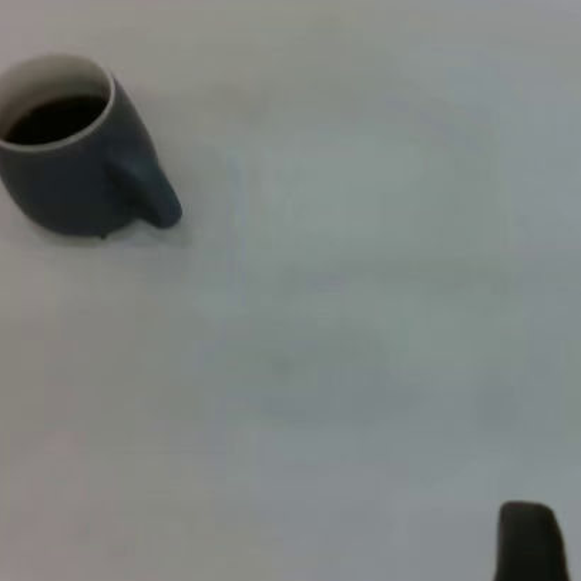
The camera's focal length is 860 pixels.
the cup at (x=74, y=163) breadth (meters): 0.09
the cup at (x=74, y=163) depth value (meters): 0.51
